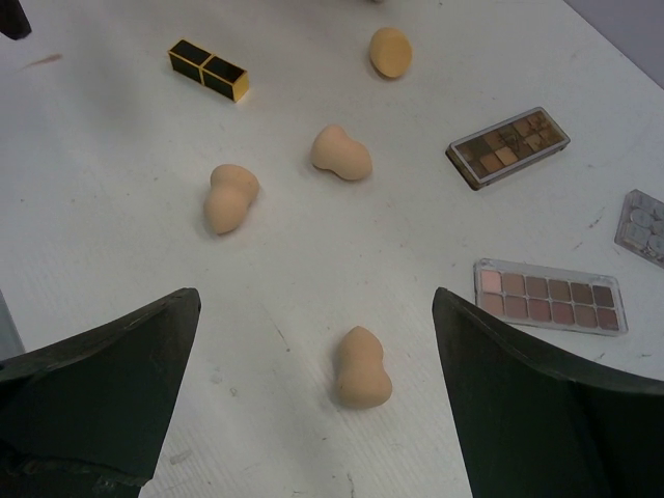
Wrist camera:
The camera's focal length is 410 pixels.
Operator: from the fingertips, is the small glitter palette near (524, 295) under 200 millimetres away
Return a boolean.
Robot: false
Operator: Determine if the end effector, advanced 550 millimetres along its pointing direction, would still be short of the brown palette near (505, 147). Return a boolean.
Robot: false
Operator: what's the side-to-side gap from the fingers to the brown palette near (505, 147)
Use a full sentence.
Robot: With respect to the gripper tips, the lateral displacement of the brown palette near (505, 147) is 179 millimetres to the right.
